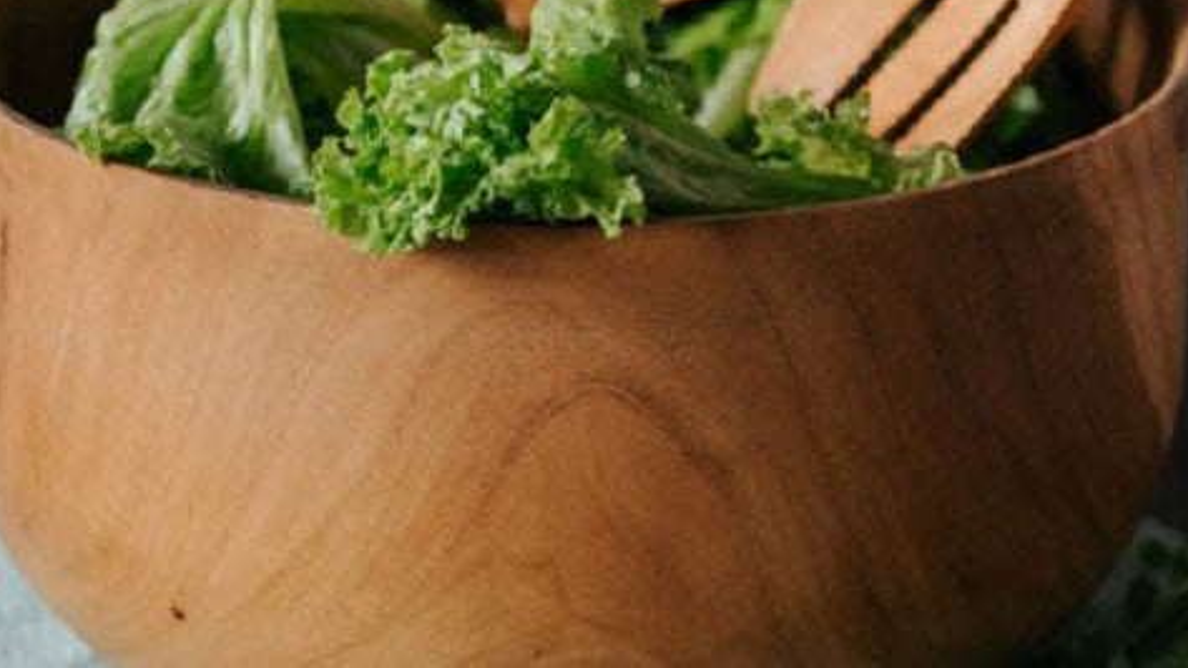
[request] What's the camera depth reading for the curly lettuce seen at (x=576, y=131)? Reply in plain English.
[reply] It's about 77.3 cm away.
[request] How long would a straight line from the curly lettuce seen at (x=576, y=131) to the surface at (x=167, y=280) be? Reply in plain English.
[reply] 8.8 cm
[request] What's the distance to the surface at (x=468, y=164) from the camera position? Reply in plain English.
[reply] 77.5 cm or so.
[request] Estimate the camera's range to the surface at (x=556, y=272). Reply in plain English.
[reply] Around 77.7 cm.
